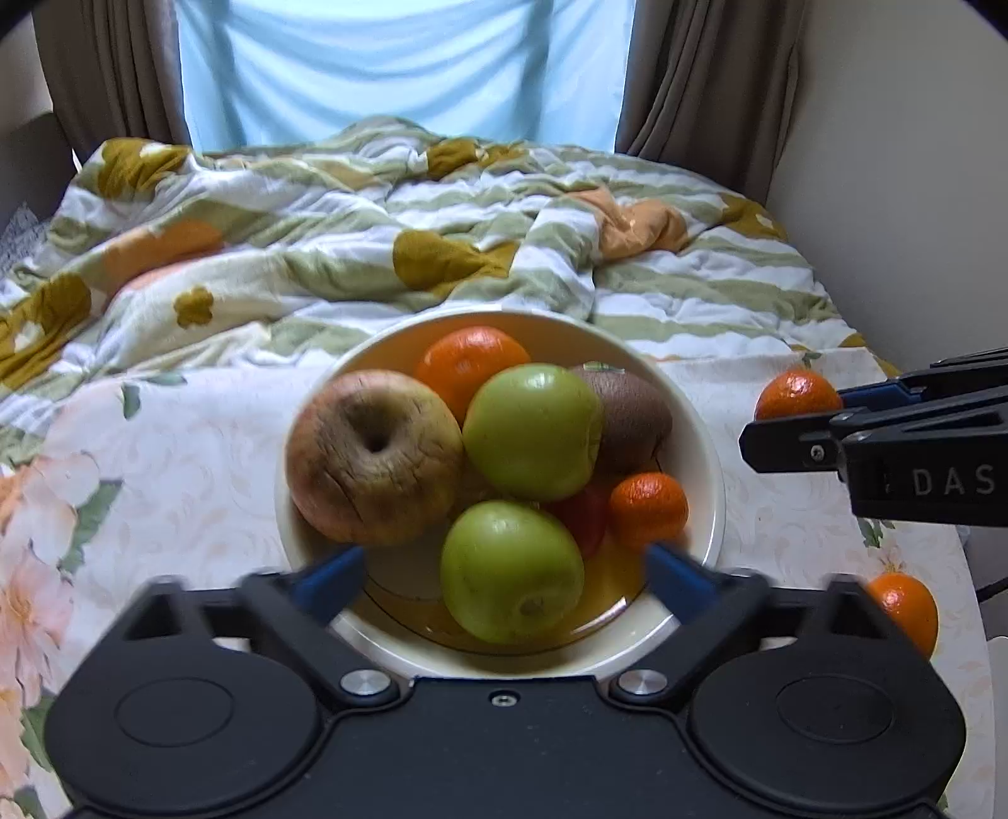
From the image, the width of the green apple near (512,570) is estimated at 0.049 m.
The camera's distance to the green apple near (512,570) comes out to 0.146 m.
The distance of the green apple near (512,570) from the white bowl near (554,339) is about 0.143 m.
The white bowl is at a depth of 0.250 m.
